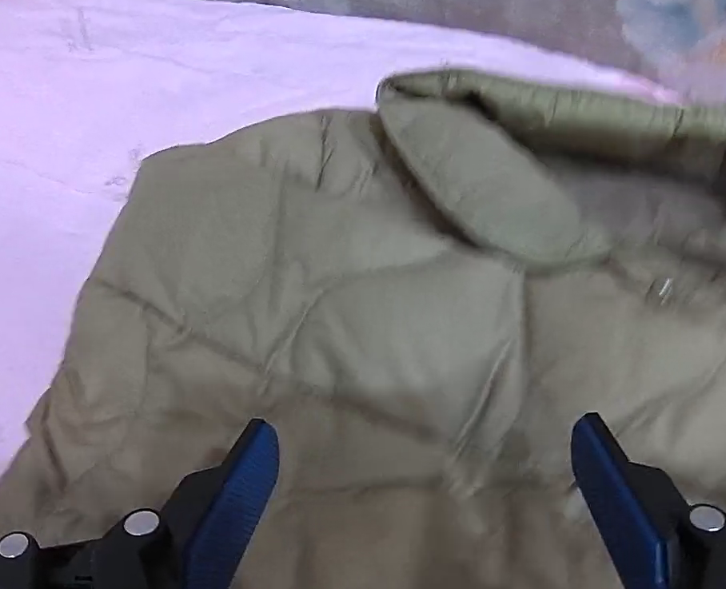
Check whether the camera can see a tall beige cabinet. No.
Give a pixel on the tan padded jacket, and its distance along the optical axis in cm. (422, 347), 19 centimetres
What's the camera's distance to the surface at (383, 30), in cm? Roughly 36 centimetres.
Please identify which of the surface at (664, 117) and the surface at (436, 477) is nearest the camera. The surface at (436, 477).
